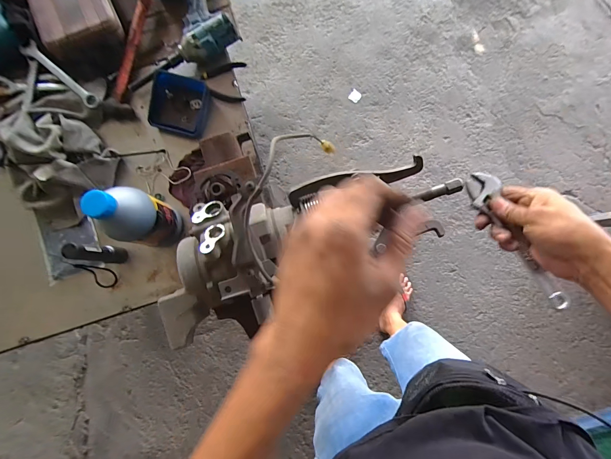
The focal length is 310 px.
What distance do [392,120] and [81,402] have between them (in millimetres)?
1832

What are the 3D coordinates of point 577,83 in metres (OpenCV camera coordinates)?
(1.191, -0.639, 1.371)

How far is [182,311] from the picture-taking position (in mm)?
359

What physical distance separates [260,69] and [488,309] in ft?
4.742

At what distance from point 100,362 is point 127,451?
40.0 centimetres

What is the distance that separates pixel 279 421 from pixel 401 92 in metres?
1.498

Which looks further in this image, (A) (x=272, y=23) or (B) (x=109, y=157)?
(A) (x=272, y=23)

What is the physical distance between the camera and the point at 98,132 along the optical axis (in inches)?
25.44

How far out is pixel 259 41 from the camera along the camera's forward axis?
1442 mm

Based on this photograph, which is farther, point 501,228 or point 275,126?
point 275,126

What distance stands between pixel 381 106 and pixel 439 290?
0.853 m

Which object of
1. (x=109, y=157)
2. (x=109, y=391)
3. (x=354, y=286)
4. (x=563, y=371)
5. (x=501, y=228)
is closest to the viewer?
(x=354, y=286)

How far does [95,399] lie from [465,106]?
2094mm

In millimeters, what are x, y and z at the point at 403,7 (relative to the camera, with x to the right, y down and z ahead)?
(449, -1020, 1438)

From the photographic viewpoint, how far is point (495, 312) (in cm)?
130.7

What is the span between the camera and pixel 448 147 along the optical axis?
4.600ft

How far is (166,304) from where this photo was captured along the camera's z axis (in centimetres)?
35.4

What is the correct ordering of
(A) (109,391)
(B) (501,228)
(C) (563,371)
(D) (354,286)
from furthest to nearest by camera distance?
(A) (109,391), (C) (563,371), (B) (501,228), (D) (354,286)

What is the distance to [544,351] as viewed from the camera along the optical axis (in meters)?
1.270

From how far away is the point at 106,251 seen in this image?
1.927 ft

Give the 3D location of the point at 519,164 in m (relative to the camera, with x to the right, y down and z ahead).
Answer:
(0.943, -0.284, 1.378)

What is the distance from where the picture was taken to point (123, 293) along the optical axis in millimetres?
628

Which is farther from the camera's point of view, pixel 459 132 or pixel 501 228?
pixel 459 132
